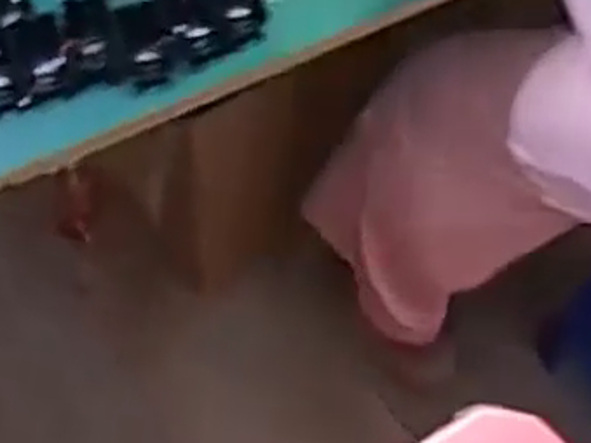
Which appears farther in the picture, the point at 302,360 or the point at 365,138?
the point at 302,360

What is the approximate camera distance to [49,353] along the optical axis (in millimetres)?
1498

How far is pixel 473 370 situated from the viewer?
1.59m

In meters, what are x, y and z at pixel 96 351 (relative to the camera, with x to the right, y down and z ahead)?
(-0.282, 0.185, 1.543)

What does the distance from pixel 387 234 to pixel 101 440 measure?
1.543ft

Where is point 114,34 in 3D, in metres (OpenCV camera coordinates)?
(-0.154, -0.160, 0.915)

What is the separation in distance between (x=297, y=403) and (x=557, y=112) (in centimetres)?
66.3

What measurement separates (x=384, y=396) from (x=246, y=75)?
73.6cm

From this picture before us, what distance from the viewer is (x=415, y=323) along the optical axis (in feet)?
4.89

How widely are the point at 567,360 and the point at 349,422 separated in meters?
0.31

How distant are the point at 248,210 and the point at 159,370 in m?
0.28

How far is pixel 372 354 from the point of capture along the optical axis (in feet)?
5.35

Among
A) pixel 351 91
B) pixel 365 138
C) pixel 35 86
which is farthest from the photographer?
pixel 351 91

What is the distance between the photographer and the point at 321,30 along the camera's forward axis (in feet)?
3.27

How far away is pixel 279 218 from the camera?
5.514ft

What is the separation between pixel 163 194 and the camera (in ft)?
4.71

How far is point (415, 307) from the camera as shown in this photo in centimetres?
146.9

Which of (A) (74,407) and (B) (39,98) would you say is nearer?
(B) (39,98)

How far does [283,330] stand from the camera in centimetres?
164.6

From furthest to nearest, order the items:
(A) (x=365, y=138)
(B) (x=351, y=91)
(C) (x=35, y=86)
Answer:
(B) (x=351, y=91) → (A) (x=365, y=138) → (C) (x=35, y=86)

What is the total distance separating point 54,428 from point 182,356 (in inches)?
9.09

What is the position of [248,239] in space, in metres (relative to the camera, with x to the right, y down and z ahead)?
(-0.073, 0.028, 1.684)
